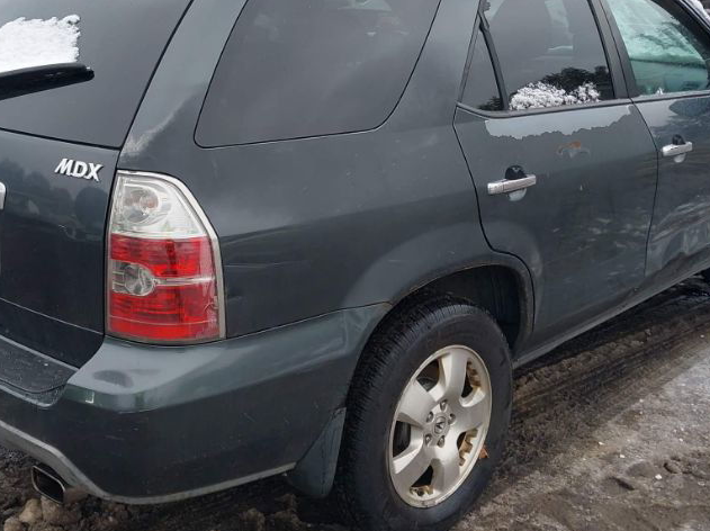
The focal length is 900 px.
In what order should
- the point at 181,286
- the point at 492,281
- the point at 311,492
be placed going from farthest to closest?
1. the point at 492,281
2. the point at 311,492
3. the point at 181,286

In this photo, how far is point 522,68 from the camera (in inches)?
121

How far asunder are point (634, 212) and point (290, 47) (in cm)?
166

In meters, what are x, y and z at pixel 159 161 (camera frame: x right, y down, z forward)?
(-0.47, -0.25, 2.14)

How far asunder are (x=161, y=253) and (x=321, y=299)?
0.46 metres

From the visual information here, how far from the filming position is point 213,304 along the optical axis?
219cm

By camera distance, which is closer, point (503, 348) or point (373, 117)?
point (373, 117)

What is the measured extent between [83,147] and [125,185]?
0.63ft

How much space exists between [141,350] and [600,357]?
270 cm

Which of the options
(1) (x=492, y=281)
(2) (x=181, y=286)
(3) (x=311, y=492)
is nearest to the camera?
(2) (x=181, y=286)

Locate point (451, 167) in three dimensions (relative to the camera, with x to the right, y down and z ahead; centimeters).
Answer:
(29, -29, 268)

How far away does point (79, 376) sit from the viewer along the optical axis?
2.23m

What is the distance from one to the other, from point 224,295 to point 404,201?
62 cm

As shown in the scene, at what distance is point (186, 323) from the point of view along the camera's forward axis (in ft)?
7.18

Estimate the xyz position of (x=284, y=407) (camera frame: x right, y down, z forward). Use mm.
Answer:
(-185, 367, 2348)

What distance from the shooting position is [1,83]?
248cm

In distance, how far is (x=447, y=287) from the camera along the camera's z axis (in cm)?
286

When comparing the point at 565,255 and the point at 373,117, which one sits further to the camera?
the point at 565,255

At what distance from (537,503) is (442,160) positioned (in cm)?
129

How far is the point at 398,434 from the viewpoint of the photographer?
2.80m

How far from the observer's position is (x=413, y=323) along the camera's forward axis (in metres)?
2.66

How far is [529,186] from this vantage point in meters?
2.93
